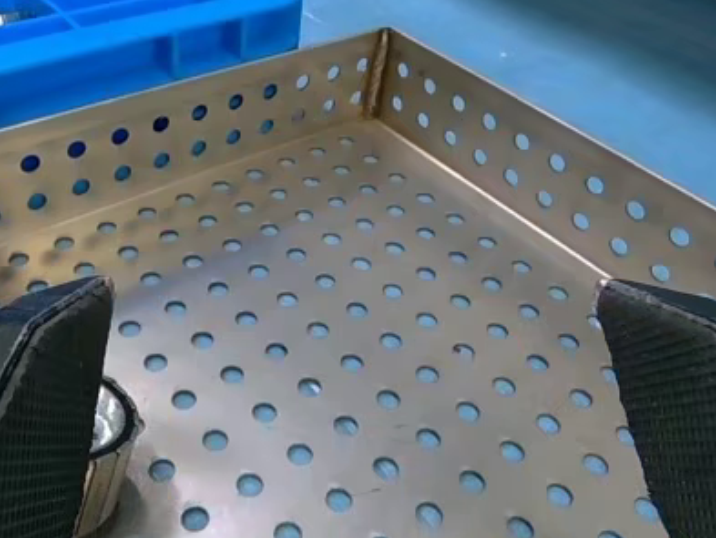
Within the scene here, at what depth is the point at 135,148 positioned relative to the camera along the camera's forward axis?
227 millimetres

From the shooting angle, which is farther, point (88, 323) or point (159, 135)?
point (159, 135)

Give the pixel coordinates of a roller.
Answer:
[112,442]

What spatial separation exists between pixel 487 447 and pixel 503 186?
10.8 centimetres

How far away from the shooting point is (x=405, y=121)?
0.29 meters

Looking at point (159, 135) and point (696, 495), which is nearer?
point (696, 495)

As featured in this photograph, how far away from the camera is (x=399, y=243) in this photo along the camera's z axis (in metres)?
0.24

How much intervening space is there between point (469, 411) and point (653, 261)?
3.19 inches

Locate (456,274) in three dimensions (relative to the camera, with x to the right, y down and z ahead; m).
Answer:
(0.031, 0.002, 0.234)

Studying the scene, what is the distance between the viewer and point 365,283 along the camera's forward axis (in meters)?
0.22

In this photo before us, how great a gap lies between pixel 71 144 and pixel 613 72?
25.7cm

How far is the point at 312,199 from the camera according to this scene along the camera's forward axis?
252 mm

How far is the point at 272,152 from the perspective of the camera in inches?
10.64

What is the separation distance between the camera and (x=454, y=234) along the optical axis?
0.815 ft

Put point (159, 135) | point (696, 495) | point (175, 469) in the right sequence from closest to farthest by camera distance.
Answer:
1. point (696, 495)
2. point (175, 469)
3. point (159, 135)

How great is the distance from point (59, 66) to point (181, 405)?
105mm

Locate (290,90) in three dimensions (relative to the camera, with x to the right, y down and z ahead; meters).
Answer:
(-0.025, -0.066, 0.261)

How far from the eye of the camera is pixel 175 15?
0.22 metres
